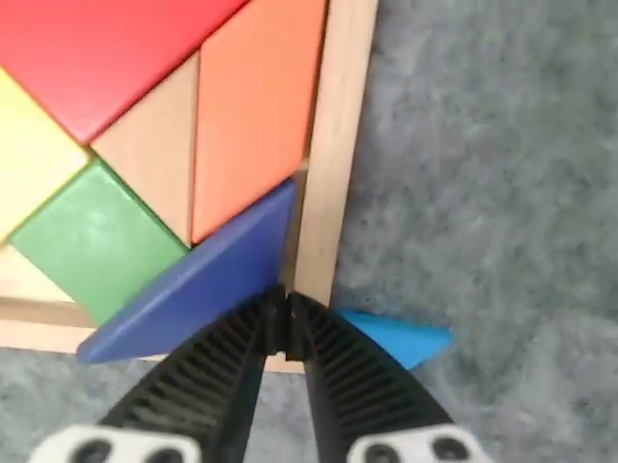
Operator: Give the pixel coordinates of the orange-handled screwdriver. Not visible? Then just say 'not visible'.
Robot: not visible
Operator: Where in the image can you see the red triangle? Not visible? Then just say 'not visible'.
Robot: (116, 49)
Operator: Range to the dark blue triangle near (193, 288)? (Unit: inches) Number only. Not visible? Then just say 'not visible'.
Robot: 4.3
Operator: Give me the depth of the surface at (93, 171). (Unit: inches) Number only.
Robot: 4.2
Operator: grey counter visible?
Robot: Yep
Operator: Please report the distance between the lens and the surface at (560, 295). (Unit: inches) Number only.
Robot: 5.0
